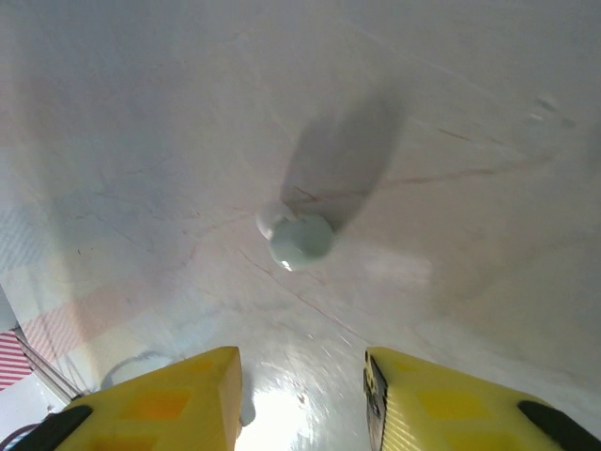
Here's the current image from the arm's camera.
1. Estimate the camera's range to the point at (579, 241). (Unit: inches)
The distance from the camera to the point at (579, 241) is 3.0 inches.
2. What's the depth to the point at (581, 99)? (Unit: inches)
The image puts the point at (581, 99) at a depth of 2.6 inches.
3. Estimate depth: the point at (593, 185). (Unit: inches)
The camera is separated from the point at (593, 185) by 2.8 inches.
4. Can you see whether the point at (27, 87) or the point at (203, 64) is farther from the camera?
From the camera's viewpoint, the farther of the point at (27, 87) and the point at (203, 64) is the point at (27, 87).
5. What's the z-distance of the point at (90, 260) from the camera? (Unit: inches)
Relative to the camera, the point at (90, 260) sits at a depth of 9.9 inches.
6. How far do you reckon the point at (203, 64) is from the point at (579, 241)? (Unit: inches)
The direct distance between the point at (203, 64) and the point at (579, 241) works out to 4.6 inches.
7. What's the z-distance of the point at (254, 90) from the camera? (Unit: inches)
Measured from the camera, the point at (254, 90) is 4.4 inches away.
